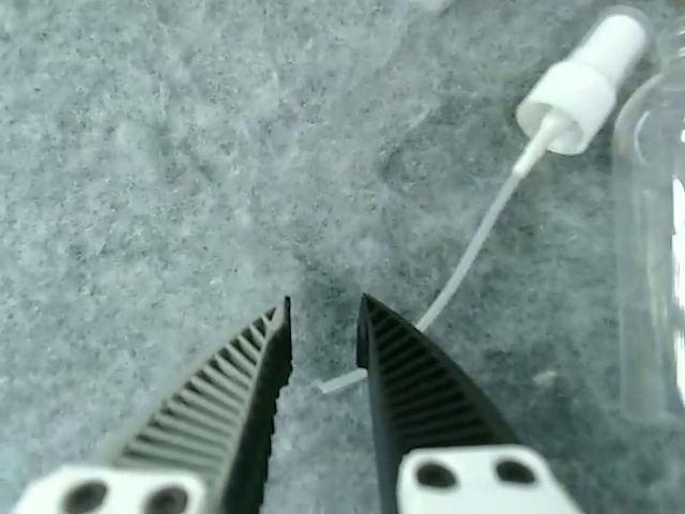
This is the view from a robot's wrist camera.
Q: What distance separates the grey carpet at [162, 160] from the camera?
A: 164 mm
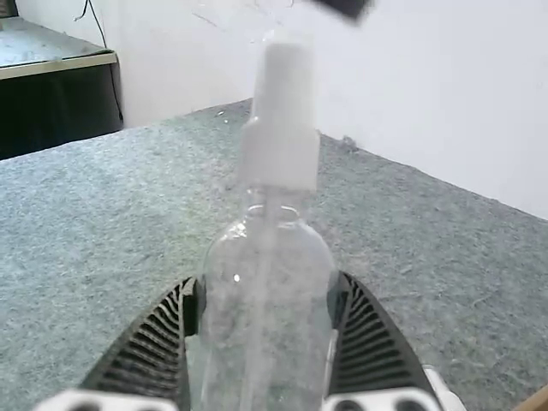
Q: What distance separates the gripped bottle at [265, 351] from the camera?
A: 121 mm
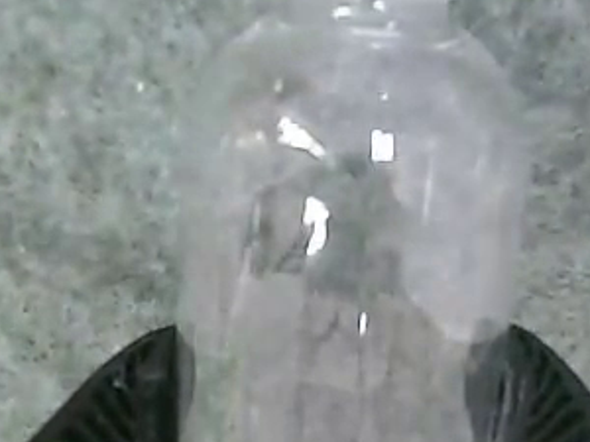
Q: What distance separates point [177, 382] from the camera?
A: 126 mm
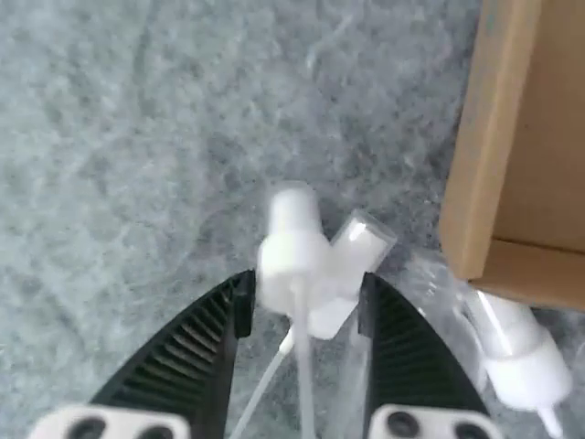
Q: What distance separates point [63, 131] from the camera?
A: 176 mm
